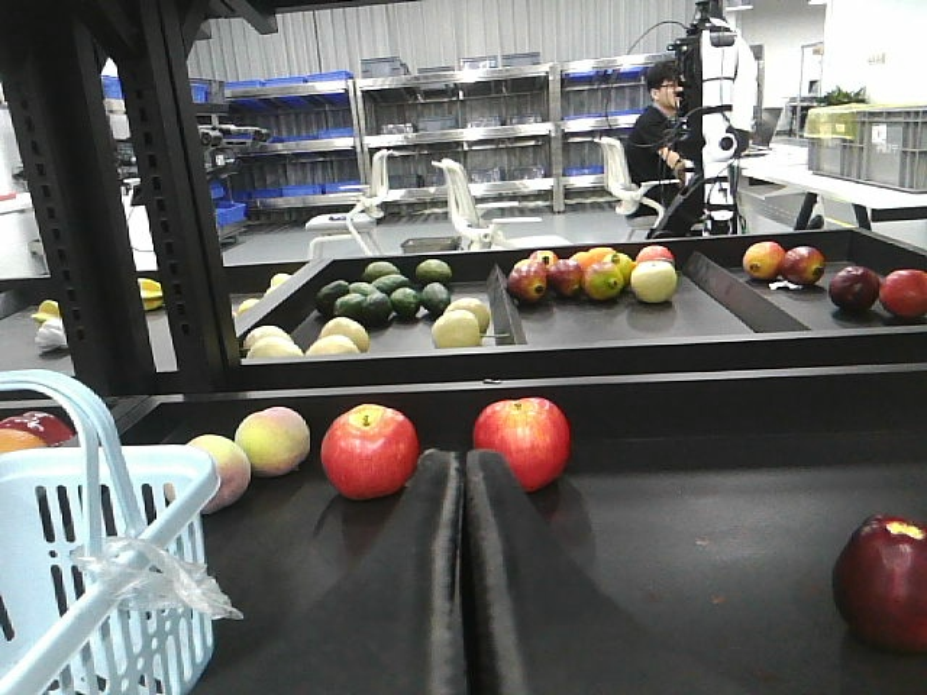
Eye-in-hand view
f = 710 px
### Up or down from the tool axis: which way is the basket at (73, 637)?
You'd move down.

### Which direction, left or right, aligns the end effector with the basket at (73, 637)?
The answer is left.

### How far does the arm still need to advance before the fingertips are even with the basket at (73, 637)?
The basket at (73, 637): 164 mm.

